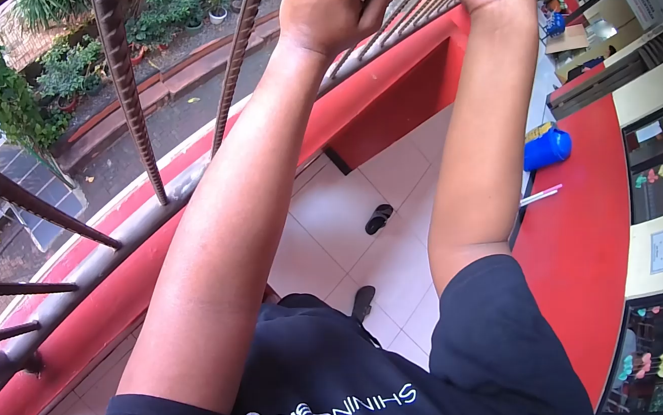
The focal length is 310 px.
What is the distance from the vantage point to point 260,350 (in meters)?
0.339

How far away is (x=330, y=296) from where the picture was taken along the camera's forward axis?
1818 millimetres

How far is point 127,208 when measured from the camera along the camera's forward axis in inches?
17.80

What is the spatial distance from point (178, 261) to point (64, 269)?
406 mm

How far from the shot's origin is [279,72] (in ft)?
0.819

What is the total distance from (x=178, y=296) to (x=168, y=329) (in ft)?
0.081

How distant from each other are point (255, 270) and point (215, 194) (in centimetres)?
6.5

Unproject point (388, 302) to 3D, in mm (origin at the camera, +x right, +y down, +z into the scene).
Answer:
(384, 627, 1971)

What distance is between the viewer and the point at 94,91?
4060mm

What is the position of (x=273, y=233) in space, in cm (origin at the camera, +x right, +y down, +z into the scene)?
(-4.5, 2.1, 24.1)

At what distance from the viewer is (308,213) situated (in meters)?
1.977

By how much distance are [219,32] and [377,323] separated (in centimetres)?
656.0

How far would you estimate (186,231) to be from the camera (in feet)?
0.682

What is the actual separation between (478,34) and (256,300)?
10.99 inches

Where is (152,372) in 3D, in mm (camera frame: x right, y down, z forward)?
(-116, 114, 162)

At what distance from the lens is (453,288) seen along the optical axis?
281mm

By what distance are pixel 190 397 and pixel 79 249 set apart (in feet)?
1.406

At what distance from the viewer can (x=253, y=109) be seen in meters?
0.241
